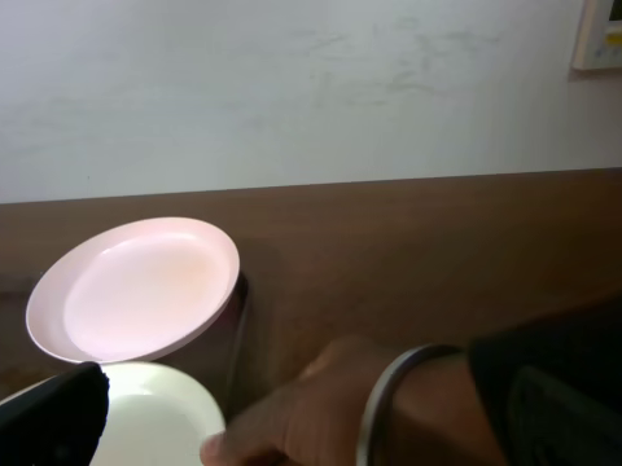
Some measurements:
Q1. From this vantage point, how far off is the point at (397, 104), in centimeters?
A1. Maybe 56.3 centimeters.

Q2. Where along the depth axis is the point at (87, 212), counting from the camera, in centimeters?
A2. The camera is 58.6 centimeters from the point at (87, 212).

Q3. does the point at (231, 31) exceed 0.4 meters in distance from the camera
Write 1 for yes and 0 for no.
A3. 1

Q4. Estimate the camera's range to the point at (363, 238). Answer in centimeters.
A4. 47.6 centimeters, roughly.

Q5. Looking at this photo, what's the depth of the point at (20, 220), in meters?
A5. That's 0.580 meters.

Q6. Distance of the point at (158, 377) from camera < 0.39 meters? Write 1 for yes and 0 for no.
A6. 1

